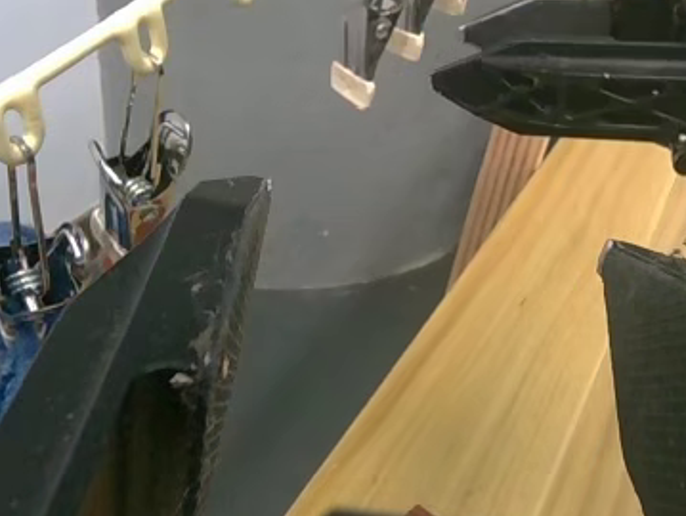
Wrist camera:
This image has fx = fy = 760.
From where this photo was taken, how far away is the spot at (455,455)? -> Estimated at 382 mm.
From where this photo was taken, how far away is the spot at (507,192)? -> Estimated at 609 mm.
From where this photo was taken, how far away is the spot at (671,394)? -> Estimated at 84 mm.
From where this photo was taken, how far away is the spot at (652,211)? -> Estimated at 546 mm.
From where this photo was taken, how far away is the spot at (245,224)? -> Estimated at 84 mm.
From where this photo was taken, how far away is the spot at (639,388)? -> Estimated at 93 mm.
